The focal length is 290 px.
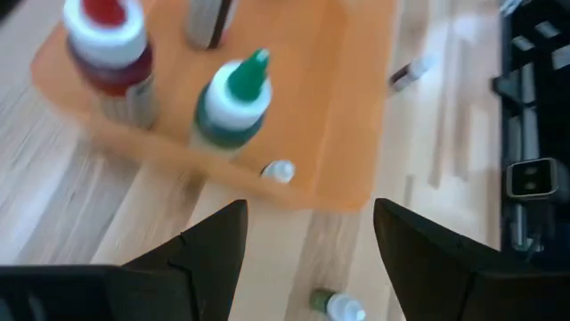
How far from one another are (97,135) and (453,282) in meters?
0.205

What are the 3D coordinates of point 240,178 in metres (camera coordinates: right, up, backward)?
(-0.028, -0.009, -0.177)

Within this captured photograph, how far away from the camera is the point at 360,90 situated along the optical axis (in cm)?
24.4

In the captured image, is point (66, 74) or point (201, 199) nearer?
point (66, 74)

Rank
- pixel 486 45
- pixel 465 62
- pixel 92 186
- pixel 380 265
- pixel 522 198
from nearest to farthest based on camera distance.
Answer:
pixel 92 186 → pixel 380 265 → pixel 522 198 → pixel 465 62 → pixel 486 45

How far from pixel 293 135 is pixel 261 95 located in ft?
0.400

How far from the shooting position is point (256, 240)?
0.213 m

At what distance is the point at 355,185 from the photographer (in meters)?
0.193

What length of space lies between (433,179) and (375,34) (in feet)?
0.522

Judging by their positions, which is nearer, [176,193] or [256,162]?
[176,193]

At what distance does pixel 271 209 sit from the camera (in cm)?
22.3

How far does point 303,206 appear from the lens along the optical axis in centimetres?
22.5

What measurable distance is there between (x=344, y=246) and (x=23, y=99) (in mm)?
246

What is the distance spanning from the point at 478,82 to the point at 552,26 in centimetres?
36.5

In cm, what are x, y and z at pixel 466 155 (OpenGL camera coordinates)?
(21.0, 0.9, -33.5)

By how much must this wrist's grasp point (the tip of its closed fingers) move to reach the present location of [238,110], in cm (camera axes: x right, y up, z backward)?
(-3.1, 4.2, -1.6)

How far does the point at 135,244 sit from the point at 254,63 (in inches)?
5.57

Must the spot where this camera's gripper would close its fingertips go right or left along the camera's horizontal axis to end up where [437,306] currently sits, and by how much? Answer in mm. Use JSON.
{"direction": "right", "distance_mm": 26}

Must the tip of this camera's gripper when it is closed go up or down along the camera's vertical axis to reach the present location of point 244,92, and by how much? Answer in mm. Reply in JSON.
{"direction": "up", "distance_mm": 49}

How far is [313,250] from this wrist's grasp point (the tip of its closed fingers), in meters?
0.129

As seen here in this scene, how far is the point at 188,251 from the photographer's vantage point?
66 millimetres

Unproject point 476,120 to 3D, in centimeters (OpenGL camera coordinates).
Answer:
(23.9, 5.4, -36.1)

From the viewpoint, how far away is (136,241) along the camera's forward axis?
0.182 meters

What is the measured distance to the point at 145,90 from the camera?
14.9cm

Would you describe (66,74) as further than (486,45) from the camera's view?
No

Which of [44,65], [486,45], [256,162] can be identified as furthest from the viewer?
[486,45]

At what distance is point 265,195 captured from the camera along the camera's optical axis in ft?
0.694
